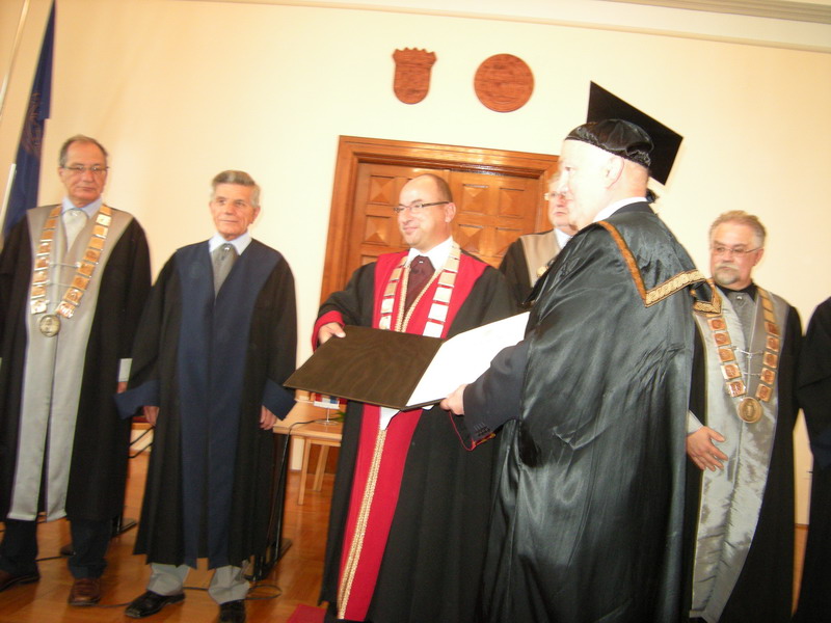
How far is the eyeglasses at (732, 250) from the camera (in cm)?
238.0
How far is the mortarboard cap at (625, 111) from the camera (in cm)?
160.9
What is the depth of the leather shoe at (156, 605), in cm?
250.2
